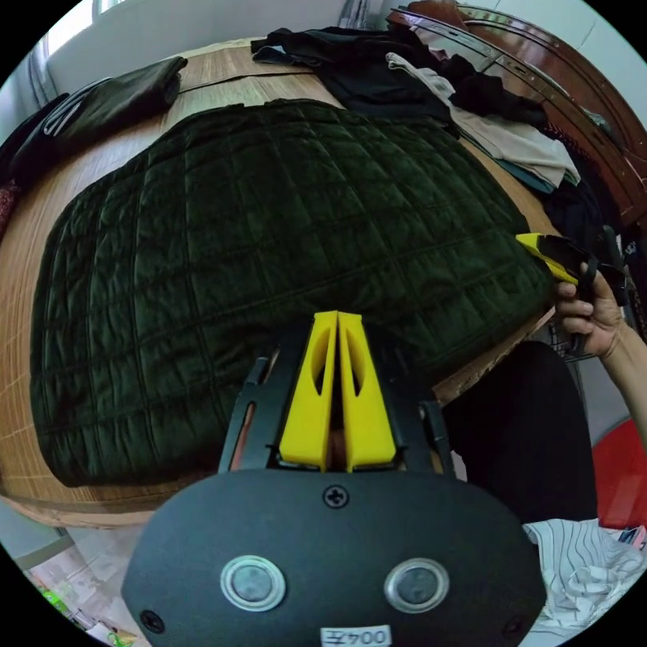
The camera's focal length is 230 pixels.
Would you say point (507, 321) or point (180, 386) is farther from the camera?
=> Point (507, 321)
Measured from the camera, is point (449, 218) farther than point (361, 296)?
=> Yep
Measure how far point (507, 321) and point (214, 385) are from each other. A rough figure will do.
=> 31 cm
